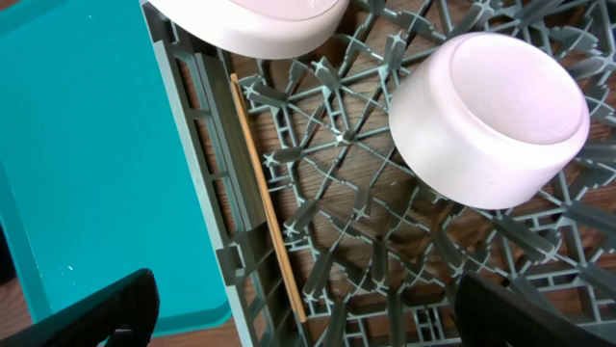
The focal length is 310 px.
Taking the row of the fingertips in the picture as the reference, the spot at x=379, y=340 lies below it.
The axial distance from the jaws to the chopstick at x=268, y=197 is 19 centimeters.
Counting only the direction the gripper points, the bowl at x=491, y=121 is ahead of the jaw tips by 9 centimeters.
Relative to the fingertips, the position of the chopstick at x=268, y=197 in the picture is higher.
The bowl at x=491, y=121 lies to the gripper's right.
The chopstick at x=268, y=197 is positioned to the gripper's left.
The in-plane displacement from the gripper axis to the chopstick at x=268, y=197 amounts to 4 centimeters left and 7 centimeters down.
